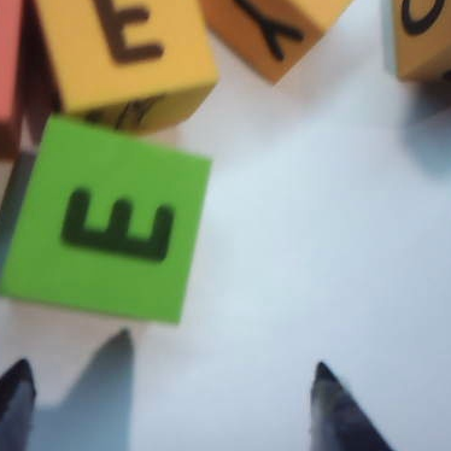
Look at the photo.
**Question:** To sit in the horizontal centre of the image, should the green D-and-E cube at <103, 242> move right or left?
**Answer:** right

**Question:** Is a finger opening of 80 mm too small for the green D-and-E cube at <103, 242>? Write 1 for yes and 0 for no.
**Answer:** 0

